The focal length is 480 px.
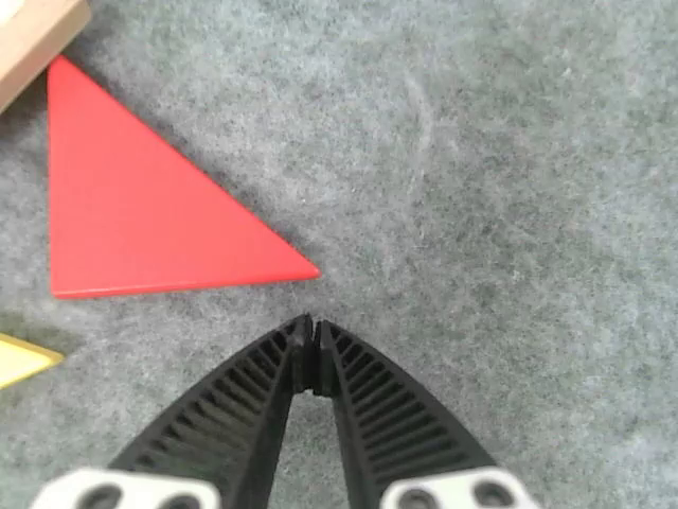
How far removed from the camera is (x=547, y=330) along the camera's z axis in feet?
0.478

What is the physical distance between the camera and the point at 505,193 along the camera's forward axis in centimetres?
14.8

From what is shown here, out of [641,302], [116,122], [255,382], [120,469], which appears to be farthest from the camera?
[641,302]

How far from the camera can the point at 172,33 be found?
5.55 inches

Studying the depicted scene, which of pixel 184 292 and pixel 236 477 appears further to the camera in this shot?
pixel 184 292

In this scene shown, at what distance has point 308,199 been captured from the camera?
14.1 cm

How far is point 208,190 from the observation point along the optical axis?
0.128 m

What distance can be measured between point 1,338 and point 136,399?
36 millimetres

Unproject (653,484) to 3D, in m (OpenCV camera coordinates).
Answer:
(0.093, 0.070, 0.146)

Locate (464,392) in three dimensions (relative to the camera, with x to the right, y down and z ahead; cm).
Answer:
(3.4, 4.0, 14.1)

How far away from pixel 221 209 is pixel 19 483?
0.290ft

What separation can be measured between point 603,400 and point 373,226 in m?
0.088

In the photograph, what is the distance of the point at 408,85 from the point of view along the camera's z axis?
0.148 metres

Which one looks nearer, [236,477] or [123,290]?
[236,477]

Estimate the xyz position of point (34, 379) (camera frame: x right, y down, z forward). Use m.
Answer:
(-0.083, 0.033, 0.126)

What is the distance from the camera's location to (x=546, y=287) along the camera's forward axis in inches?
5.79

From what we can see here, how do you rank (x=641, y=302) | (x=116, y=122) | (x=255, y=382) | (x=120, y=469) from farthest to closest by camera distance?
(x=641, y=302)
(x=116, y=122)
(x=255, y=382)
(x=120, y=469)

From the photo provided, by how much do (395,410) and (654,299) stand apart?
0.352ft

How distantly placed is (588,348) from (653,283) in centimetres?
3.1

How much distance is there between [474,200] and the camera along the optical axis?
0.147m

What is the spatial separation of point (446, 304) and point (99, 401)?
100 mm

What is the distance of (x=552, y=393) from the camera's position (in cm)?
14.4

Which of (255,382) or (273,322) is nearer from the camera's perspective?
(255,382)
